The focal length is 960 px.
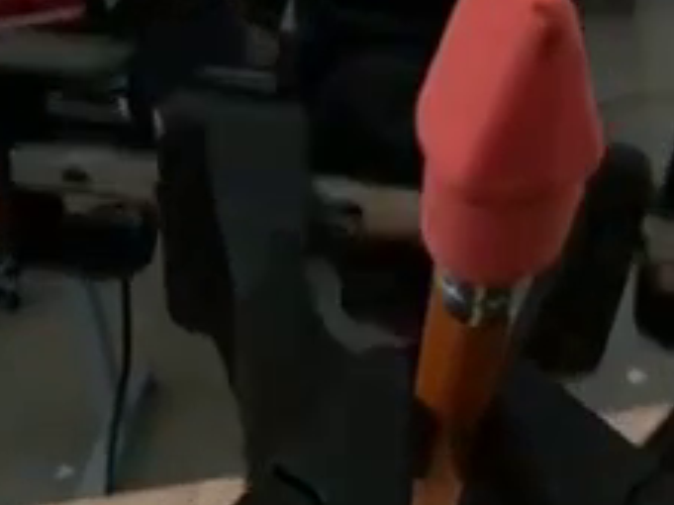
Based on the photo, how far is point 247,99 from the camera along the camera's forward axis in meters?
0.193

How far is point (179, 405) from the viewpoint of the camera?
2650 millimetres

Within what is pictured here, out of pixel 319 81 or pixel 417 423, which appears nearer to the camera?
pixel 417 423

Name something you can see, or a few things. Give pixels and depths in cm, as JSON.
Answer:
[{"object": "pink eraser cap", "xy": [509, 96], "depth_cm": 6.6}]

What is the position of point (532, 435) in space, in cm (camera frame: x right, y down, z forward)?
(1.7, 1.6, 8.2)

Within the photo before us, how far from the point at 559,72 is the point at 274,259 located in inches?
4.22

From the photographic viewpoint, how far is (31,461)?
247.1cm

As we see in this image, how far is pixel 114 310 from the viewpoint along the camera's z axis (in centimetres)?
301.1

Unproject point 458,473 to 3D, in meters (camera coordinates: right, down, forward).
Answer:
(0.012, 0.022, 0.095)

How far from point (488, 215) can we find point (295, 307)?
85mm

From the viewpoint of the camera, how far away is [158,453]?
7.999 ft

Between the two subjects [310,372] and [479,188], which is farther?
[310,372]

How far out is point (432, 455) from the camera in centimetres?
9.4

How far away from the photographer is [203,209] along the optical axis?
0.188 metres

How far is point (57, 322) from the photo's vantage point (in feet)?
10.785

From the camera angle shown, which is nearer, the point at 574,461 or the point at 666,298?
the point at 574,461

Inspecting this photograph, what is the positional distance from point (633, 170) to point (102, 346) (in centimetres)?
256.2
